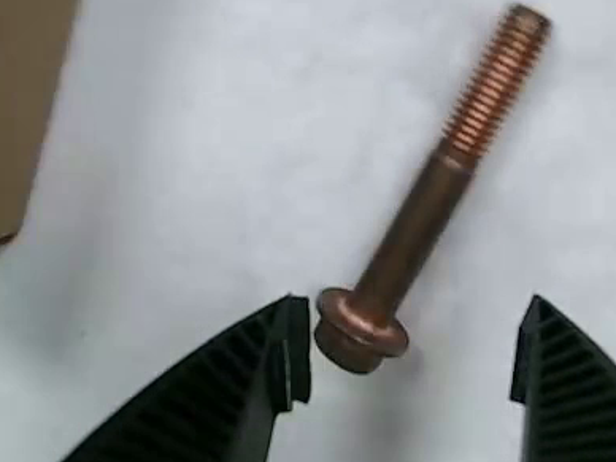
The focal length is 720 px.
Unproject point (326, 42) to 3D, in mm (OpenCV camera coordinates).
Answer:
(4, -39, 148)

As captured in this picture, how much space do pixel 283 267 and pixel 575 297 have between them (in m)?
0.063

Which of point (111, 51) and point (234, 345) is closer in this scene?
point (234, 345)

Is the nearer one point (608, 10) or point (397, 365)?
point (608, 10)

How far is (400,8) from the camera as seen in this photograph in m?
0.143

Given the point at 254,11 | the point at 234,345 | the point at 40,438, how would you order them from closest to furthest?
the point at 234,345
the point at 254,11
the point at 40,438

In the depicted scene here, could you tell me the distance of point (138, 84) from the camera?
0.163 metres

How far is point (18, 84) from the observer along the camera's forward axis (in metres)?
0.154

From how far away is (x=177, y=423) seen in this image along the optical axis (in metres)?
0.101

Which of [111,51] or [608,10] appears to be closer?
[608,10]

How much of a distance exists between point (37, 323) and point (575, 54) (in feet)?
0.465

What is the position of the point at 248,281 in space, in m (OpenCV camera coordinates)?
(-0.014, 0.012, 0.166)

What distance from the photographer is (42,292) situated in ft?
0.602

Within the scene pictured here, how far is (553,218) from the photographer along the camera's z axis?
143mm

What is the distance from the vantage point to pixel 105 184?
17.1cm

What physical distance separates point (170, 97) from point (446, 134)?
0.063 m

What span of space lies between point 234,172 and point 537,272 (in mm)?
69

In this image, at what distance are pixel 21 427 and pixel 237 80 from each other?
0.110 m

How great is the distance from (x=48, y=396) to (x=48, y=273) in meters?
0.033

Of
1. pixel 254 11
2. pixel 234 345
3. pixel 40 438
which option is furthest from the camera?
pixel 40 438

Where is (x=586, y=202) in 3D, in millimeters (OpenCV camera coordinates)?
(55, -6, 140)

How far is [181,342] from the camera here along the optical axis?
0.175 meters

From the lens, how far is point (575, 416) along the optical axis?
97mm
